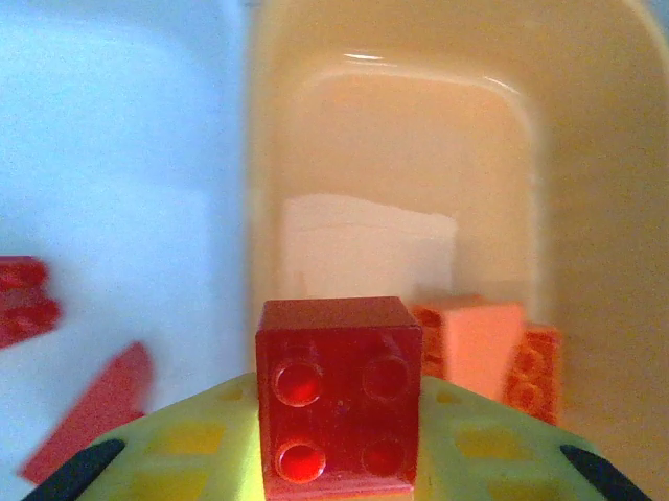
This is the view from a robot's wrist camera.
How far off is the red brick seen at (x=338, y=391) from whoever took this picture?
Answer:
Approx. 7.4 cm
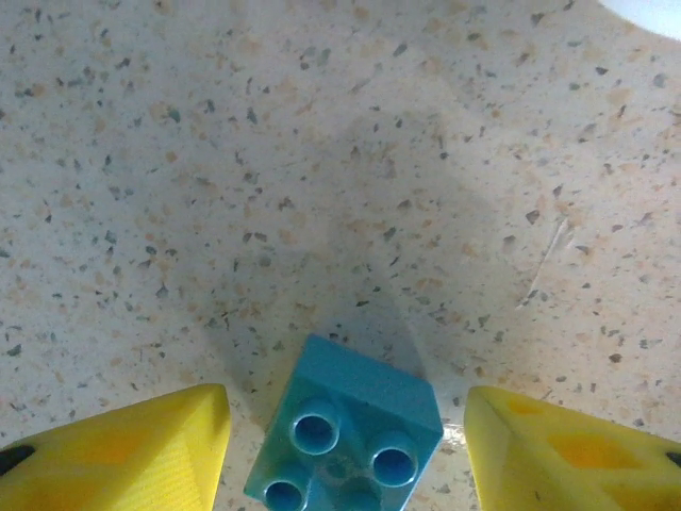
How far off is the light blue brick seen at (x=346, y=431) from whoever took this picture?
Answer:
Approx. 7.8 cm
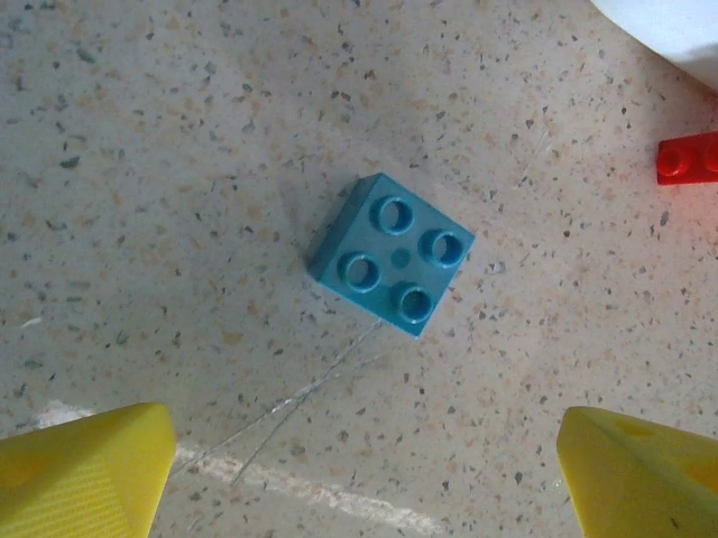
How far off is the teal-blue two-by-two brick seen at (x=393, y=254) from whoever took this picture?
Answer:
Approx. 10.8 cm
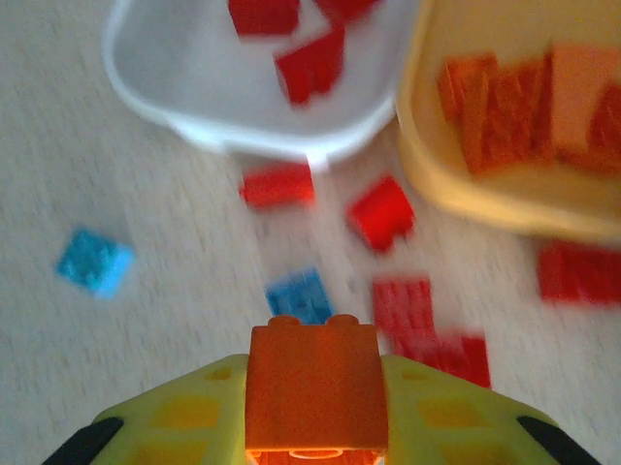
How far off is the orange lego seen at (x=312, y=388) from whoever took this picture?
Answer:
Approx. 7.8 cm
